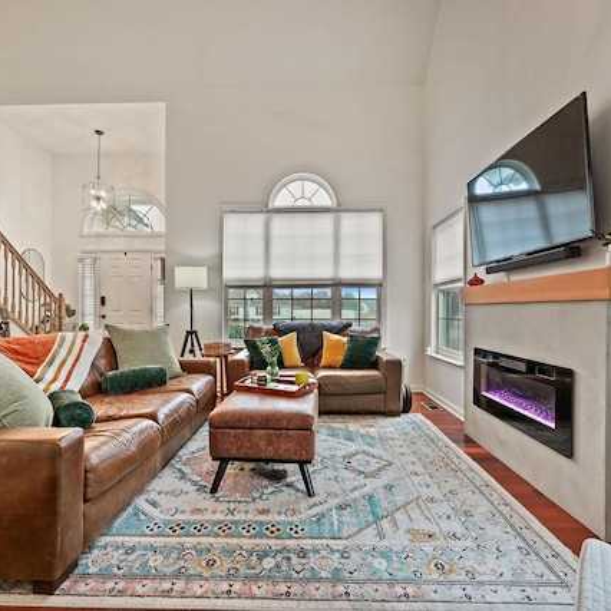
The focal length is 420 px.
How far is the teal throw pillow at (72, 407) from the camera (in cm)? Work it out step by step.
Edges: (53, 410), (93, 410)
Actual size ~ 20.6 cm
Size in the image = 93 - 53 = 40 px
Depth = focal length * actual size / size in the image = 420 * 20.6 / 40 = 216.3 cm
